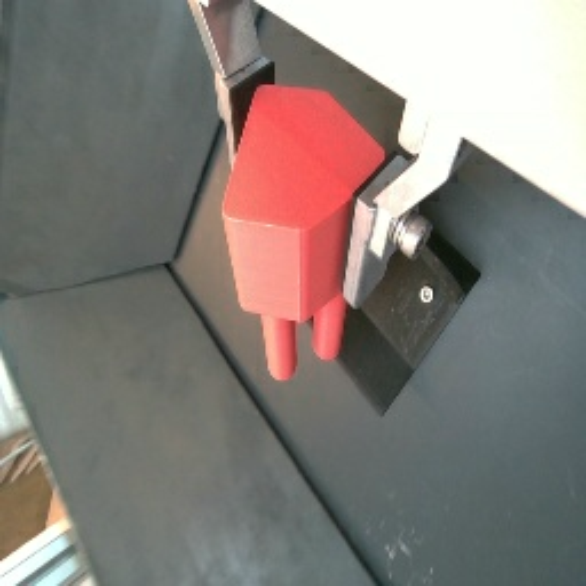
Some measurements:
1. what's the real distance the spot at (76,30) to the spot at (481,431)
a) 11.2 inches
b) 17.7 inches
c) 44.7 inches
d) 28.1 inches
b
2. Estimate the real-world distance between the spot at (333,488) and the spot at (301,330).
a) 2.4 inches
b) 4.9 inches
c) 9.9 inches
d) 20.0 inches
b
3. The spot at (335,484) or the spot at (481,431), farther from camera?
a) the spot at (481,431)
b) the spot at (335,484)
b
